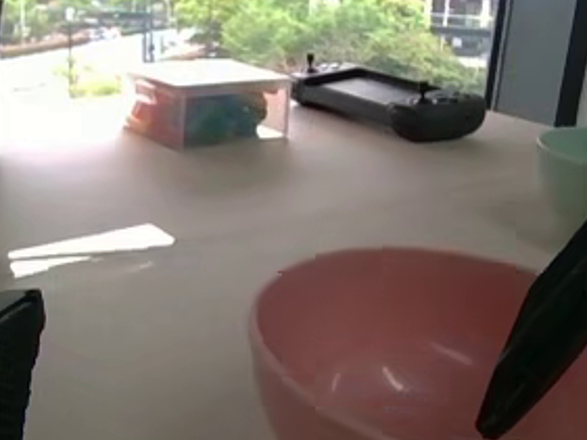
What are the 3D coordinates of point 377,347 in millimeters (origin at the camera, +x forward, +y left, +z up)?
(316, -31, -48)

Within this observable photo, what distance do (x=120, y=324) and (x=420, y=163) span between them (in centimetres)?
36.8

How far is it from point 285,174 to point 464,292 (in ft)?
1.07

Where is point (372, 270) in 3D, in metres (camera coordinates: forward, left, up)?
(0.314, -0.029, -0.019)

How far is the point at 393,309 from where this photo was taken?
1.038ft

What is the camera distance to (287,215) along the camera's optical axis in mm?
530

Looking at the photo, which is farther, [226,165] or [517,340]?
[226,165]

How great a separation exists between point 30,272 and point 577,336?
0.917 feet

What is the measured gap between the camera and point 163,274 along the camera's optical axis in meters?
0.42

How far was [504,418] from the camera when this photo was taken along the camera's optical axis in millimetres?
247

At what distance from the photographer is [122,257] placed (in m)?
0.44

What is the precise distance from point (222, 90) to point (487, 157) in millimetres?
228

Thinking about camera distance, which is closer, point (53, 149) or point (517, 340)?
point (517, 340)

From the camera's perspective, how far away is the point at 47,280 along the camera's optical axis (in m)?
0.40

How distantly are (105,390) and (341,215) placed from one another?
0.26 meters

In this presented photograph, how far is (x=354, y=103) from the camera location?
0.78 meters

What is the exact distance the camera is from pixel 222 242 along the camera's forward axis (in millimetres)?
474

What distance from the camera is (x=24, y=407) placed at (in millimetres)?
95

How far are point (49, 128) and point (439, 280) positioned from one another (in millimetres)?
469

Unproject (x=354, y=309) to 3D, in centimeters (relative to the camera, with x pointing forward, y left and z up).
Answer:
(31.3, -2.2, -3.4)
